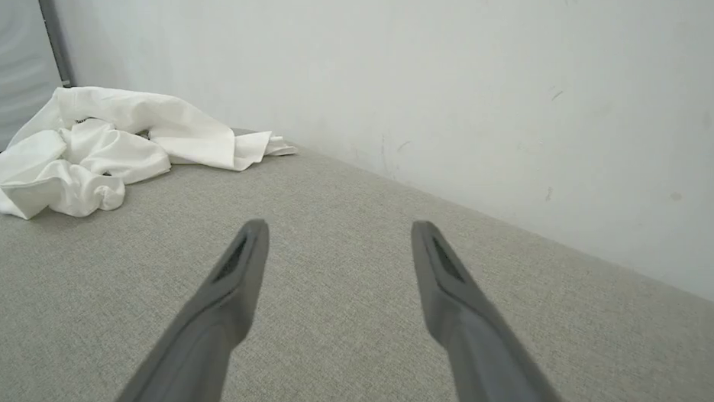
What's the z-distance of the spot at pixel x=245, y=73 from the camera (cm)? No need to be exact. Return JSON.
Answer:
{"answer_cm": 78}
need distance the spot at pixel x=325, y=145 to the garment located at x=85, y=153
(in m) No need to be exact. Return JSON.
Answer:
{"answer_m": 0.40}
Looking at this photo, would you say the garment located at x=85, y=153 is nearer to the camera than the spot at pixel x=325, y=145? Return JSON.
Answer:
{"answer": true}
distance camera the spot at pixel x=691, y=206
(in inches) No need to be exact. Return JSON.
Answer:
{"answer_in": 16}
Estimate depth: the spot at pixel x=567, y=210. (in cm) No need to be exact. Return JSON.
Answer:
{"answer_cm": 49}
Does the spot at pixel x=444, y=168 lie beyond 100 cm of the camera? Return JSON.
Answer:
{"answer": false}
